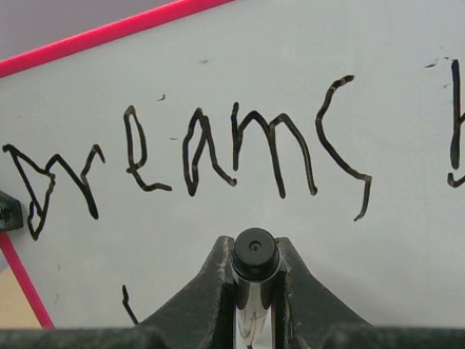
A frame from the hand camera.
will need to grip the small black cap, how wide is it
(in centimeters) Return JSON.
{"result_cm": 1.3}
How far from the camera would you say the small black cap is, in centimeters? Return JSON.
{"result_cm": 12.7}
